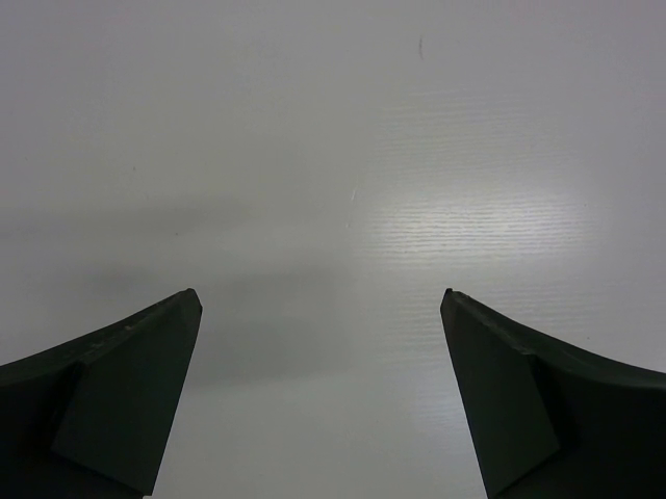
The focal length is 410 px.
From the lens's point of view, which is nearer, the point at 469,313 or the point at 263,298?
the point at 469,313

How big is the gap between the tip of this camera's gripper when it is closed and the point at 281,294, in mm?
137

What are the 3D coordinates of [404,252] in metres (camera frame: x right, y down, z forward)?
(0.047, 0.001, 0.286)

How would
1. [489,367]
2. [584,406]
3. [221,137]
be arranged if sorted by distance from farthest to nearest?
[221,137]
[489,367]
[584,406]

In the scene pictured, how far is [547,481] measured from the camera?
0.079 meters

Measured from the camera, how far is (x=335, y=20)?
278 mm

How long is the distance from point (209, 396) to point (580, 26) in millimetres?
369

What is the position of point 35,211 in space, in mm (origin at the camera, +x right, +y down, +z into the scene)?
(-204, -26, 273)

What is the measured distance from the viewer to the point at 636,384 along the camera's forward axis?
0.061 metres

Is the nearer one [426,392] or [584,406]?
[584,406]

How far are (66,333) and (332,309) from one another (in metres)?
0.183

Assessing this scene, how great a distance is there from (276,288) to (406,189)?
0.113m

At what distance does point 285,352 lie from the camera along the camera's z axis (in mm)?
284

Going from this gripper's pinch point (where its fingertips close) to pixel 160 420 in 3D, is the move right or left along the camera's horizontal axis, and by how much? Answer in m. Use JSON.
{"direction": "left", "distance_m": 0.045}

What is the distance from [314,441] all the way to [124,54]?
0.297 metres

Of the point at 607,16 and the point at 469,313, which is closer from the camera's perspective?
the point at 469,313

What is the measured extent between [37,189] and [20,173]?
16 mm

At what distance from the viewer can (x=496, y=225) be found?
0.946ft

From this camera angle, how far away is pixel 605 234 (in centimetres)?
29.2

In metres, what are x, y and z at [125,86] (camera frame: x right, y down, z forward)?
(-0.143, -0.111, 0.273)

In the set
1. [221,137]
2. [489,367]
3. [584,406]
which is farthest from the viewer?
[221,137]

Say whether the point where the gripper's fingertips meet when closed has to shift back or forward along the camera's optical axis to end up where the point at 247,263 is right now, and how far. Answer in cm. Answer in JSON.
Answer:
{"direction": "forward", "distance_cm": 13.1}

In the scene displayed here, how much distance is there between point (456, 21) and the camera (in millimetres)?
282

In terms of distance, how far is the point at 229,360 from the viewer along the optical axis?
0.282 meters

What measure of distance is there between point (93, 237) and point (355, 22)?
0.232 metres

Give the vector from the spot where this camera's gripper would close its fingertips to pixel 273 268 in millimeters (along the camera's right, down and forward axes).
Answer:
(-37, -6, 132)

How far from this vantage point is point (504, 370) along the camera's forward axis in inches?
3.78
